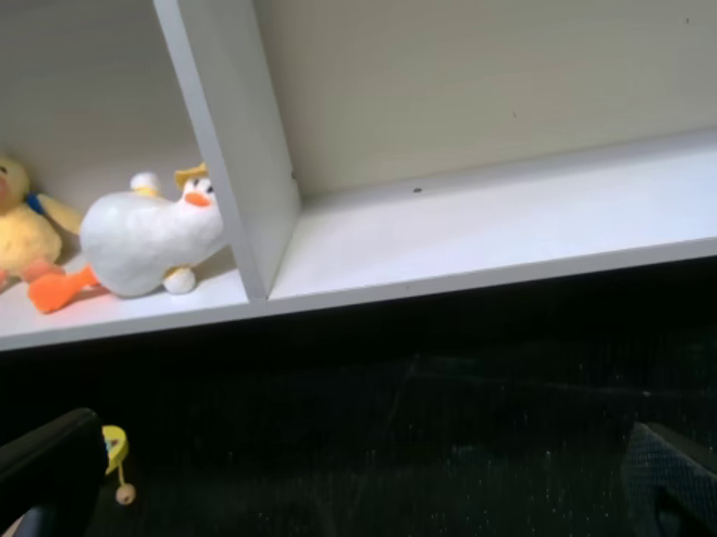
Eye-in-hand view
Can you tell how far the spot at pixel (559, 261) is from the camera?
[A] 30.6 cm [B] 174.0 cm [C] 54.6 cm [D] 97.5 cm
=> A
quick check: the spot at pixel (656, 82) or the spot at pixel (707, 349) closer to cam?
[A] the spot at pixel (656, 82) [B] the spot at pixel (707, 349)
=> B
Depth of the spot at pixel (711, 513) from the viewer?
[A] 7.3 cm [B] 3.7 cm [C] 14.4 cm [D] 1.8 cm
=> A
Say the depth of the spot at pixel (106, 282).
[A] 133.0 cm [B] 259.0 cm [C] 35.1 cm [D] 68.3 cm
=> C
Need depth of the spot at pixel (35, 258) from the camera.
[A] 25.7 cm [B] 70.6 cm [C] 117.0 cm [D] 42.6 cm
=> D
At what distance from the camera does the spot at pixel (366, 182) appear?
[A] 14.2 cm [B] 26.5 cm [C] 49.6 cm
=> C
